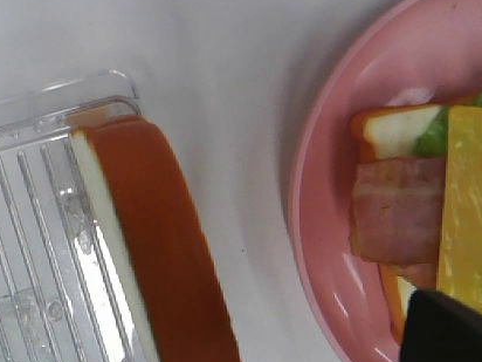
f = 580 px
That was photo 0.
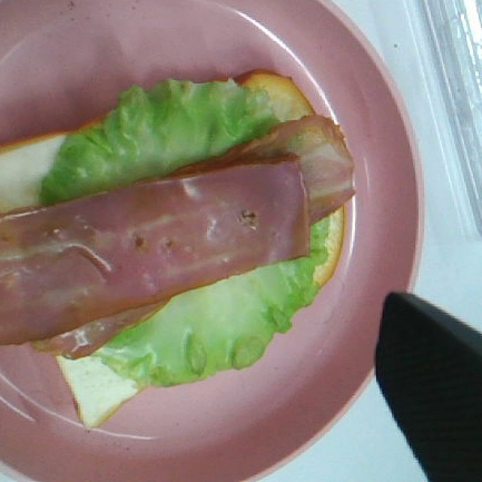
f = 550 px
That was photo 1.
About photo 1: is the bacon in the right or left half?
Left
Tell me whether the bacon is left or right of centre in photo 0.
Right
